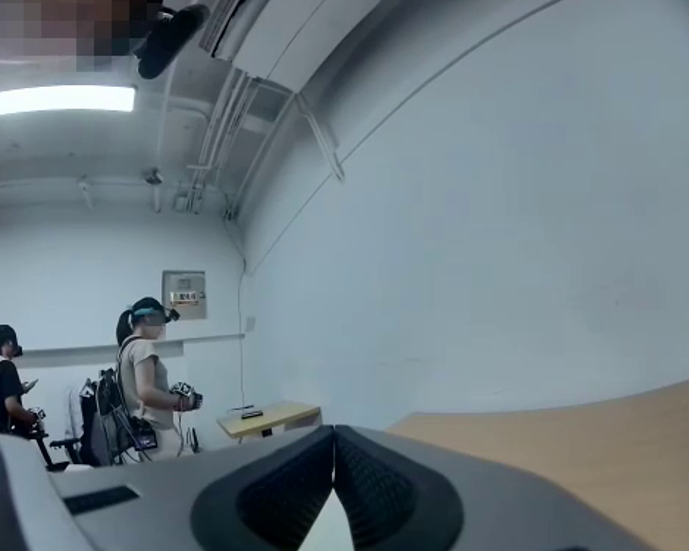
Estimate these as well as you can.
Distance of the small table at column 271, row 415 from the lens?
=> 1.25 metres.
How far does the camera sit from the point at column 285, row 378?
=> 1.71 metres.
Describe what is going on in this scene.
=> Two people wearing headgear and holding or wearing equipment on their hands stand on the left side of a room with pale walls. A small wooden-topped table stands near the far corner, and pipes and a bright light run along the ceiling. Dark gripper jaws fill the bottom of the view, with a wooden surface to their right.
Of the point at column 379, row 422 and the point at column 199, row 240, which lies nearer to the camera?
=> The point at column 379, row 422.
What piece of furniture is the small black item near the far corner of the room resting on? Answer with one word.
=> Table
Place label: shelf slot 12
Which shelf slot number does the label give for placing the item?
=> The label gives shelf slot 12.
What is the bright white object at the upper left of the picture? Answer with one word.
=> Light
